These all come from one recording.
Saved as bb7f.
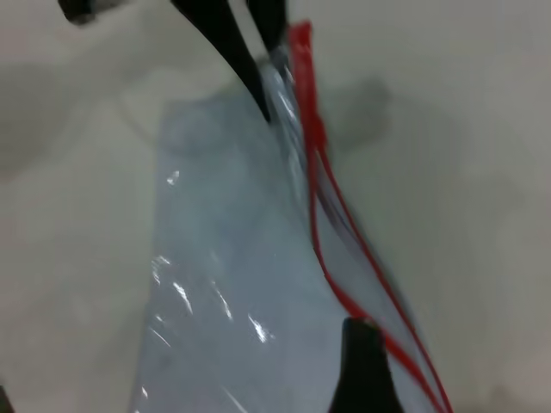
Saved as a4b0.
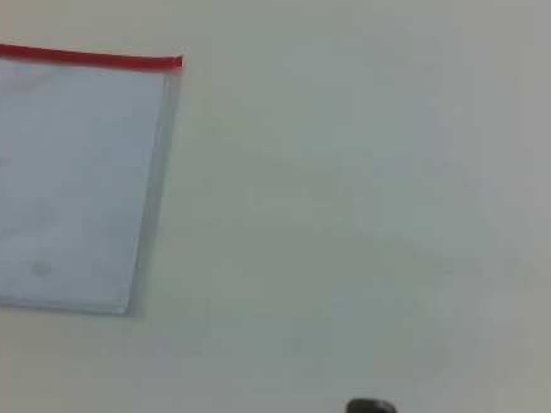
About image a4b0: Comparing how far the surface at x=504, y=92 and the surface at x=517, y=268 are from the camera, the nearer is the surface at x=517, y=268.
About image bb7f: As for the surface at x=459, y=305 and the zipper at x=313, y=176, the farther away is the zipper at x=313, y=176.
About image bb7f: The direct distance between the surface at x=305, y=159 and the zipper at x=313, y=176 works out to 1.7 centimeters.
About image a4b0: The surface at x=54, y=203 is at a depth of 55.1 centimeters.
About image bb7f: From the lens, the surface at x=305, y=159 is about 39.9 centimeters away.
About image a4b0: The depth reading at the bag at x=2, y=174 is 56.1 centimeters.
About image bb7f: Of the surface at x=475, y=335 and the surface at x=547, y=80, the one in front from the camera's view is the surface at x=475, y=335.
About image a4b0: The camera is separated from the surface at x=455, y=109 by 63.1 centimeters.
